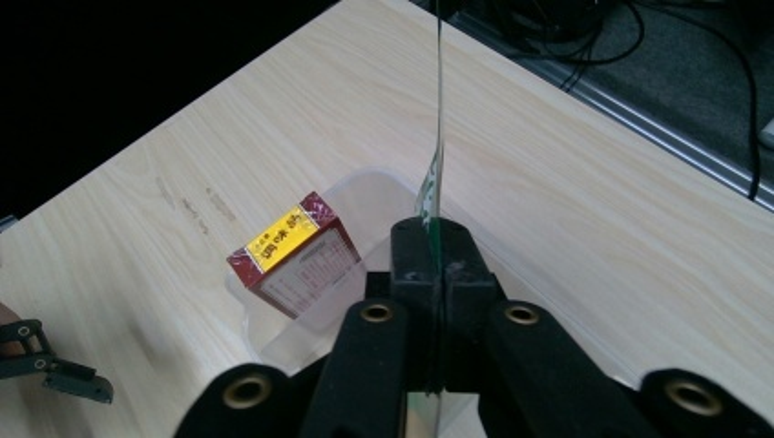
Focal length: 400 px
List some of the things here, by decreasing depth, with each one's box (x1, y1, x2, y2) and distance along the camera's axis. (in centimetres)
1. clear plastic container: [226, 168, 632, 433], 28.1 cm
2. red yellow box: [226, 192, 361, 318], 20.8 cm

